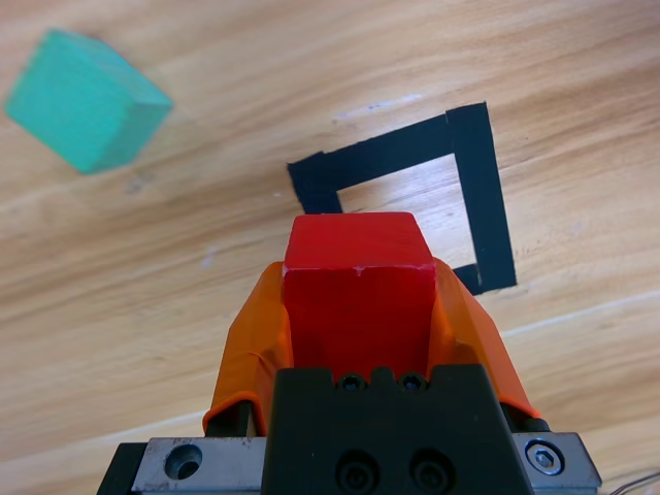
Distance from the red cube at (358, 294) to pixel (326, 68)?
(A) 6.2 cm (B) 26.8 cm (C) 55.6 cm (D) 12.9 cm
(D) 12.9 cm
How far does the green cube at (88, 100) lie from the point of view of this shot?
(A) 15.9 cm (B) 10.1 cm
(A) 15.9 cm
Could you figure out which of the red cube at (358, 294) and the tape square at (480, 186) is farther away?
(A) the red cube (B) the tape square
(B) the tape square
